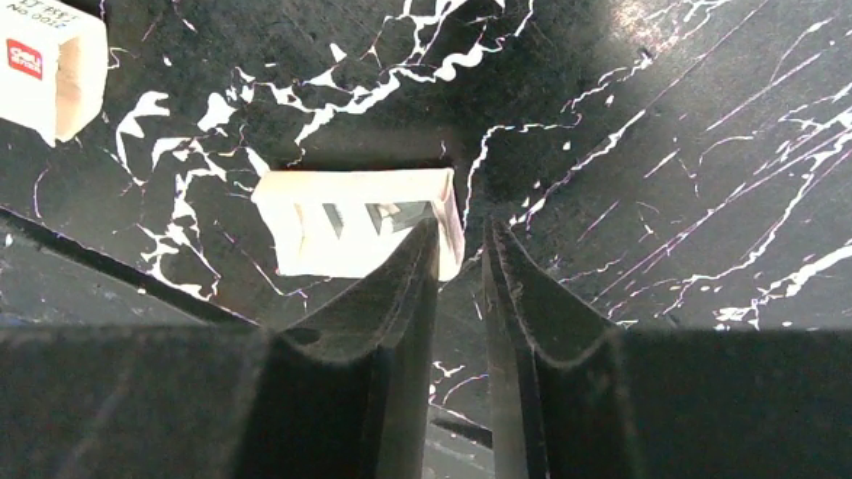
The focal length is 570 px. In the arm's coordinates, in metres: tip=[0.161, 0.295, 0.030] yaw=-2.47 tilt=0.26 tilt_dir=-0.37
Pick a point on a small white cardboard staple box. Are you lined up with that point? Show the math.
Small white cardboard staple box: pixel (52, 64)
Going straight down, the gripper lands at: (467, 194)
Error right in the picture ≈ -0.091 m
Error up in the picture ≈ 0.046 m
Picture right, in the arm's axes = (cos(yaw), sin(yaw)) = (cos(-2.47), sin(-2.47)) = (-0.783, -0.622)
Picture up, in the arm's axes = (-sin(yaw), cos(yaw)) = (0.622, -0.783)
Move = error right × picture right + error up × picture up = -0.091 × (-0.783, -0.622) + 0.046 × (0.622, -0.783) = (0.100, 0.021) m
Target = tip + move = (0.161, 0.295) + (0.100, 0.021) = (0.261, 0.316) m
Distance to move = √(0.100² + 0.021²) = 0.102 m
Lined up (within 0.02 m)? 0.102 ≥ 0.02, so no
